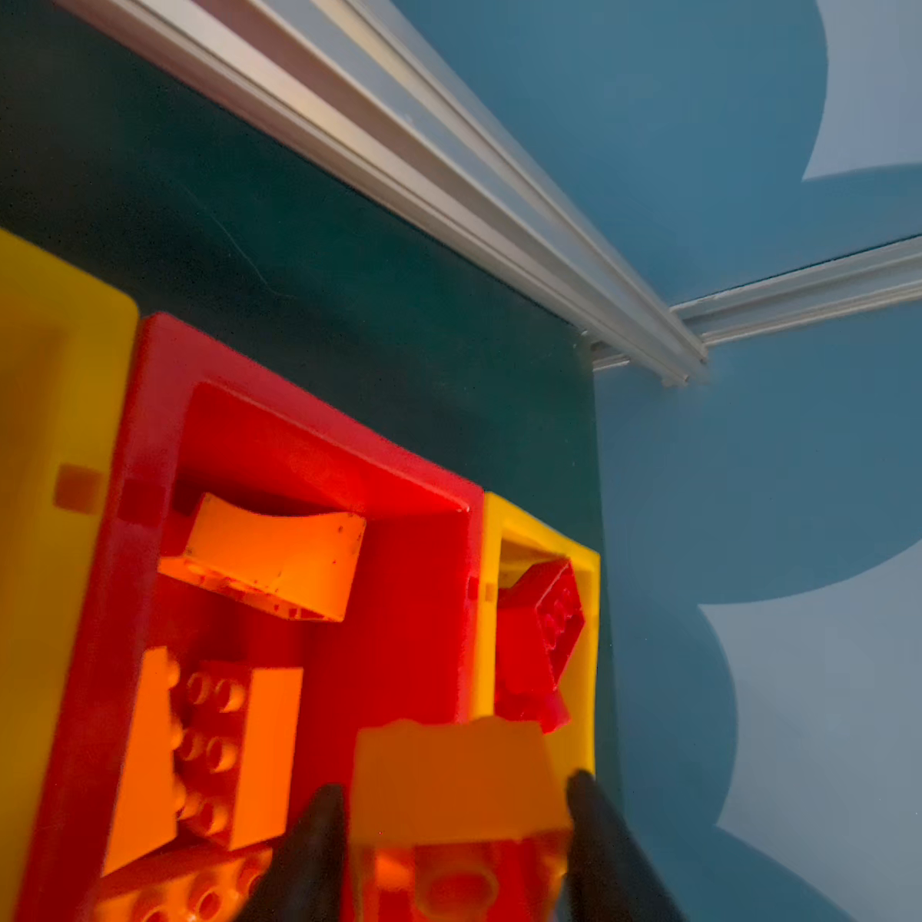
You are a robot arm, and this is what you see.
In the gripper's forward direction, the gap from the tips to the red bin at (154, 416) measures 0.03 meters.
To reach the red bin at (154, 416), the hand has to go left.
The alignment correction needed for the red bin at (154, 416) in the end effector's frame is 0.05 meters left and 0.06 meters up.
